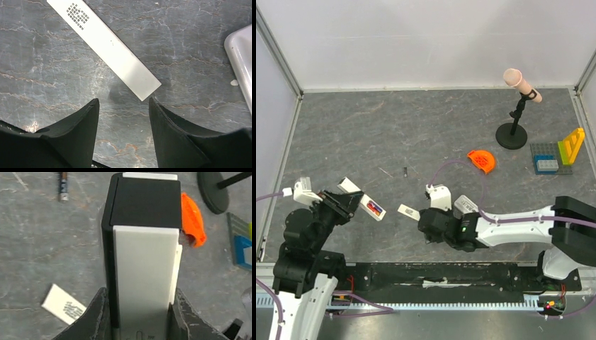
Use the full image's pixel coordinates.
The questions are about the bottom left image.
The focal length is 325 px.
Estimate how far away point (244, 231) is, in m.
0.788
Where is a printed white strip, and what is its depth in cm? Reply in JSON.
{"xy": [65, 303], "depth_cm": 35.6}
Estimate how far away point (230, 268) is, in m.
0.708
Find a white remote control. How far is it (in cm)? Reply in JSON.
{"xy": [146, 255], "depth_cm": 9.6}
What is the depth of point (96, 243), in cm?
41.7
